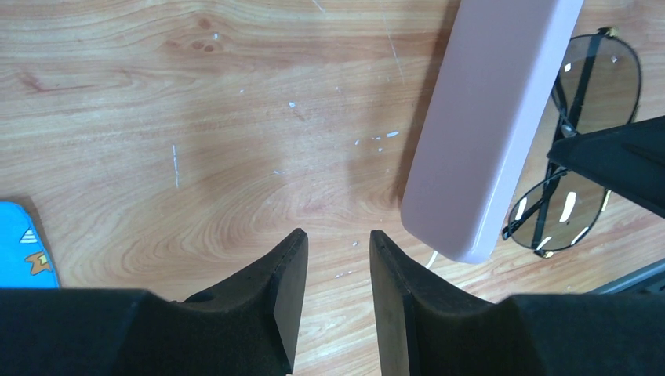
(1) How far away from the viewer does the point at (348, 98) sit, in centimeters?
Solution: 20.5
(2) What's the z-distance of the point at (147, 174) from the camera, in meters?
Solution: 0.173
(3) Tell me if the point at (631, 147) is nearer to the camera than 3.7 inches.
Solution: No.
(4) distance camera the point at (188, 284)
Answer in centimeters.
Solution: 19.6
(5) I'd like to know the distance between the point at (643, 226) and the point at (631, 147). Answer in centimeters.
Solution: 29.2
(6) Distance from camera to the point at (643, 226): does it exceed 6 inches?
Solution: Yes.
